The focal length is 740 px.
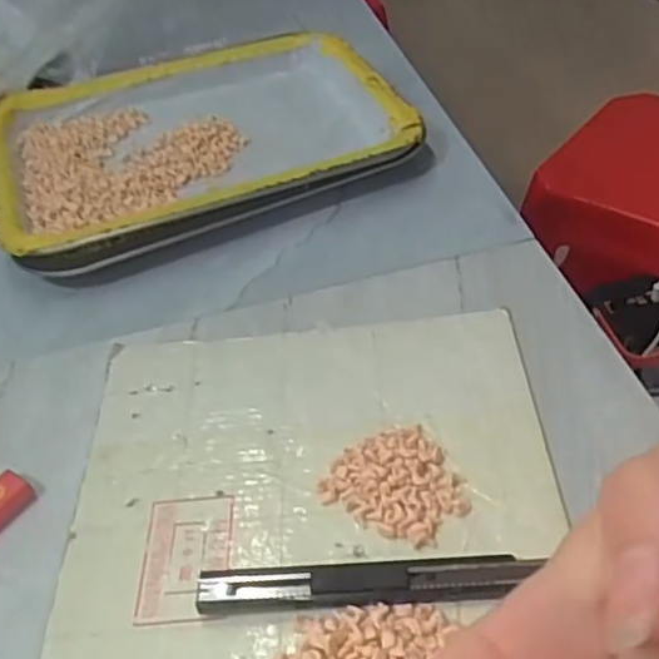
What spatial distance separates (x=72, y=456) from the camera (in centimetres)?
33.8

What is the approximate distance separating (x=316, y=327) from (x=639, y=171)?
28.79 inches

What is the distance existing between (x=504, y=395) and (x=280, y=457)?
0.10 m

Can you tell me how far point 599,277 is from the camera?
873 millimetres

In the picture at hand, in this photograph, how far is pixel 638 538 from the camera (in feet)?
0.39

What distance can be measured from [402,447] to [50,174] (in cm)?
30.2

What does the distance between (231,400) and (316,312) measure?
0.222ft

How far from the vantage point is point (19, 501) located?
1.034ft

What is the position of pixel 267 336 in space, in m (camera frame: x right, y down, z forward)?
(-0.032, 0.004, 0.379)

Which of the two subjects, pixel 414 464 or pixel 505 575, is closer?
pixel 505 575

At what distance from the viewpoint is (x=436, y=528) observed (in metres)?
0.29

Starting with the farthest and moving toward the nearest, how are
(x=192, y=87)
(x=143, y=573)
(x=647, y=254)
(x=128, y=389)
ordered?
(x=647, y=254) > (x=192, y=87) > (x=128, y=389) > (x=143, y=573)

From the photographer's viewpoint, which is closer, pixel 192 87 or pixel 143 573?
pixel 143 573

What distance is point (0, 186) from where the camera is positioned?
44.8 cm

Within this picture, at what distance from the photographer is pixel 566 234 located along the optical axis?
86.3 centimetres

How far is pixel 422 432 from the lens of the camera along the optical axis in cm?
32.2

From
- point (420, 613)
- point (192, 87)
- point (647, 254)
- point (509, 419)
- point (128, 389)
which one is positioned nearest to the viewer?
point (420, 613)

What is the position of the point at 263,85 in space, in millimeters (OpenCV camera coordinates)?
(-47, -173, 537)

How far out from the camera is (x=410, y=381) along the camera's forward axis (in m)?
0.34

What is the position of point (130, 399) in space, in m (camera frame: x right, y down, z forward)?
(-0.096, 0.034, 0.358)

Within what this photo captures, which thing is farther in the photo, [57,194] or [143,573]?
[57,194]

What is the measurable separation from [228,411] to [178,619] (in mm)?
100

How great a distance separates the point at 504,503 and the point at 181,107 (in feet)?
1.22
